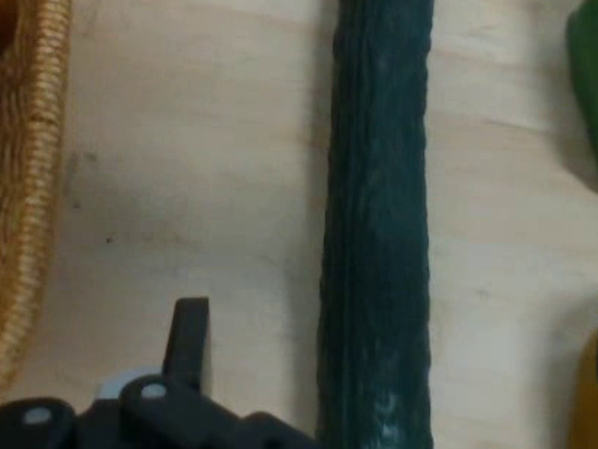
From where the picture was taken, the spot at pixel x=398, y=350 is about 30 centimetres away.
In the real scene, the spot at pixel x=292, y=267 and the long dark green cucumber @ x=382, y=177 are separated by 5 centimetres, point to point.
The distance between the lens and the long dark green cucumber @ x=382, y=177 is 31 centimetres.
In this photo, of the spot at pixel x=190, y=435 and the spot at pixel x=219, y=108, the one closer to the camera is the spot at pixel x=190, y=435.
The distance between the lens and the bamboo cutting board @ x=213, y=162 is 34 centimetres.
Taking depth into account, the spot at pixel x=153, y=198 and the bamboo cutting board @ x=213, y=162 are 3 centimetres apart.
